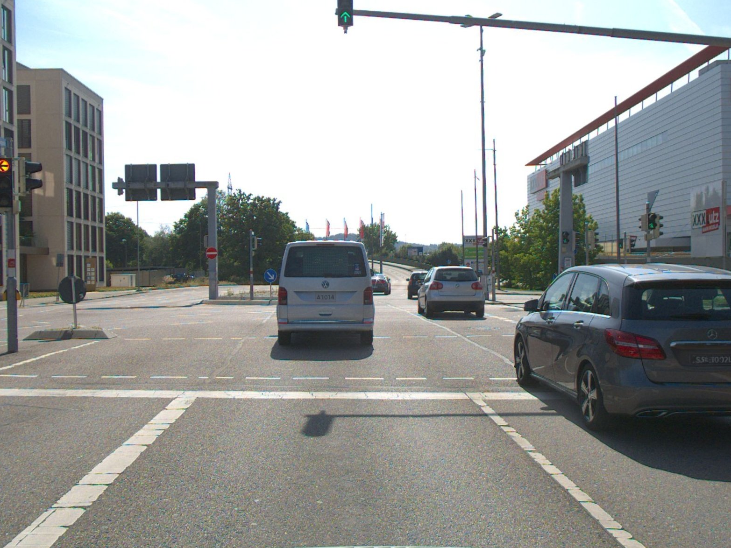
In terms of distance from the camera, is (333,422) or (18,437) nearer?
(18,437)

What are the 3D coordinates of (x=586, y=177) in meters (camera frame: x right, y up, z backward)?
(9.56, 3.98, -32.76)

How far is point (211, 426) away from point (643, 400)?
388cm

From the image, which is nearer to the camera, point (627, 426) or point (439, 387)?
point (627, 426)

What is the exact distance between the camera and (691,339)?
6.32 metres

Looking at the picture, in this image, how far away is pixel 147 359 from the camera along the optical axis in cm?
1232

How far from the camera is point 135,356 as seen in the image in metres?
12.6

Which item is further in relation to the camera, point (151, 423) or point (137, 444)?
point (151, 423)

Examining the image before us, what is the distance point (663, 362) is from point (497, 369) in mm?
5071

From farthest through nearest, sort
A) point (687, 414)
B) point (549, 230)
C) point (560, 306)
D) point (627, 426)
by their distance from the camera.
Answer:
point (549, 230)
point (560, 306)
point (627, 426)
point (687, 414)

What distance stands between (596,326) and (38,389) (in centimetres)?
658

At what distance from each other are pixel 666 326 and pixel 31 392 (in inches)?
277

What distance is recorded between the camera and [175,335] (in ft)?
55.8

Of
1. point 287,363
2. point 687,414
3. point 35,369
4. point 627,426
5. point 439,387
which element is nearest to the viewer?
point 687,414

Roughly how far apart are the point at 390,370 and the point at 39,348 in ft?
23.2

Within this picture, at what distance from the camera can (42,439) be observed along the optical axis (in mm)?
6636

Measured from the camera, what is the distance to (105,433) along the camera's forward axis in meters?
6.81

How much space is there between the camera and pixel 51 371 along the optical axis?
10.7 m

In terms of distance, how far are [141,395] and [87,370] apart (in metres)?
2.35

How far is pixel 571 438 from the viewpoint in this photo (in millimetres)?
6909

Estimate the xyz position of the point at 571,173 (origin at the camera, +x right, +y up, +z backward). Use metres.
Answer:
(9.43, 4.40, -34.69)

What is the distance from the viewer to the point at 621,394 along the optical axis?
21.8 feet

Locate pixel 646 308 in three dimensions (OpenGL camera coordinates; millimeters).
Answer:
(2413, -285, -6519)
